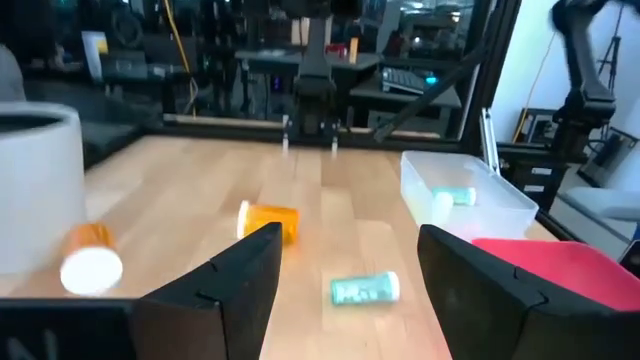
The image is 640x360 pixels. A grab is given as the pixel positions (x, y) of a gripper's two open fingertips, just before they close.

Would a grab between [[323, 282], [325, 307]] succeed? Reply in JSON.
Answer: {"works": false, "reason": "slips"}

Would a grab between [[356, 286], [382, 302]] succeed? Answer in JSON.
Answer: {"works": false, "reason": "too_narrow"}

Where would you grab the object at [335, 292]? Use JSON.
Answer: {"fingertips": [[320, 288], [406, 297]]}

